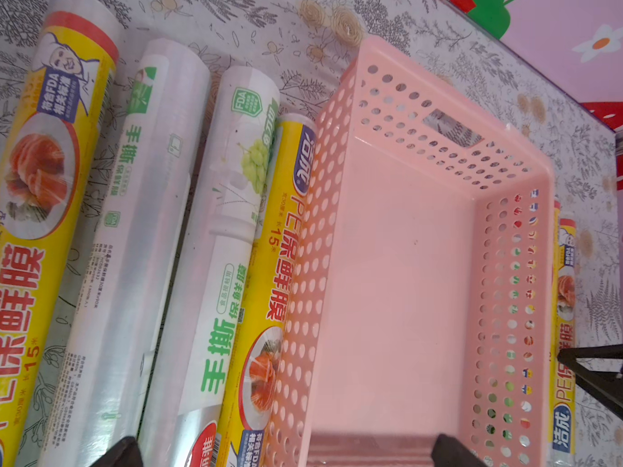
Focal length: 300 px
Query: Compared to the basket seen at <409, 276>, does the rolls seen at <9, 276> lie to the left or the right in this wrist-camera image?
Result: Left
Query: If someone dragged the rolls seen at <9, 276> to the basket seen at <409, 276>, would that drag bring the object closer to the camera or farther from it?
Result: Farther
